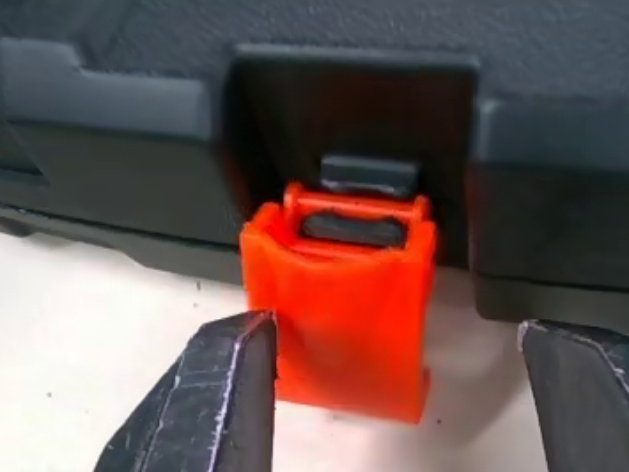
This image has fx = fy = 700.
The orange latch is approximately 2.7 cm in width.
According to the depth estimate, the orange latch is 10.2 cm from the camera.
